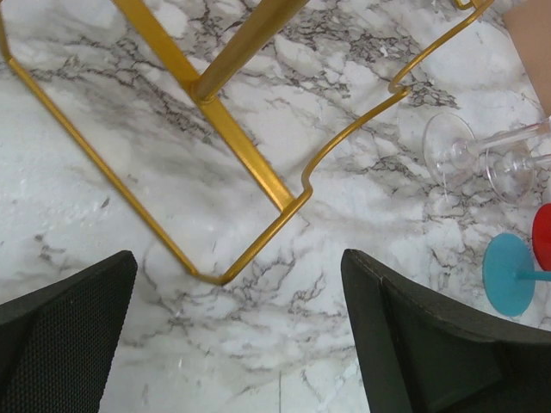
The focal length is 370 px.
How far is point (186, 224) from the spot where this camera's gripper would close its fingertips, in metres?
0.075

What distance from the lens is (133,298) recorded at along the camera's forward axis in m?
0.196

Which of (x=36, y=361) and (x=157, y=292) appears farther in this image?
(x=157, y=292)

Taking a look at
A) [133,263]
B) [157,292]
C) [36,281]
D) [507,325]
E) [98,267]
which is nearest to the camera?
[507,325]

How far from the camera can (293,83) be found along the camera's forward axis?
259 mm

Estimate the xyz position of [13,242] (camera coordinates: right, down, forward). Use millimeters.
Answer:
(-127, 17, 173)

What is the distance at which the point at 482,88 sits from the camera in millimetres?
359

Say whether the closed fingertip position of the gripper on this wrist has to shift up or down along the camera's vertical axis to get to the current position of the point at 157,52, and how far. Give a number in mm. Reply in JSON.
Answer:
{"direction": "up", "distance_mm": 91}

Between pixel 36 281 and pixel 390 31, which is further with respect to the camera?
pixel 390 31

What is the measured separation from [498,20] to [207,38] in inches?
12.47

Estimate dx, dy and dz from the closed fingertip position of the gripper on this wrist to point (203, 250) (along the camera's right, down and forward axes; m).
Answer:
(-0.027, 0.005, 0.068)

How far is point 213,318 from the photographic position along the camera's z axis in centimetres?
21.5

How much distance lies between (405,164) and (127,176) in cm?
21.1

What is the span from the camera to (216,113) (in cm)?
17.8

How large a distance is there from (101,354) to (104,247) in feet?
0.299

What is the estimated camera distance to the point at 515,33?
0.387 meters

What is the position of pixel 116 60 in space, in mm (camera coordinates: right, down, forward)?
(-89, -82, 205)

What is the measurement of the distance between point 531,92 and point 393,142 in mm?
211

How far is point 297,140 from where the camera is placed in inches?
10.07

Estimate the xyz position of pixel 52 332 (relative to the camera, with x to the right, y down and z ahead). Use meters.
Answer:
(-0.053, 0.030, 0.084)

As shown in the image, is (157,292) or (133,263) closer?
(133,263)

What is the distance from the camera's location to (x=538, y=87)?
39.6 cm

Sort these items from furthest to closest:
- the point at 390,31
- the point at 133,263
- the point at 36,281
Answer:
the point at 390,31
the point at 36,281
the point at 133,263

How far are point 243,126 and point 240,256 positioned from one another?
0.084 meters

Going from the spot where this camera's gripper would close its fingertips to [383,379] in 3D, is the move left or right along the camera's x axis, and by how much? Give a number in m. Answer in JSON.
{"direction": "right", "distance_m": 0.046}

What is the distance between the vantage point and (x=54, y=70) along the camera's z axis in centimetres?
18.9

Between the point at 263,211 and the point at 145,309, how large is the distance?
0.092 meters
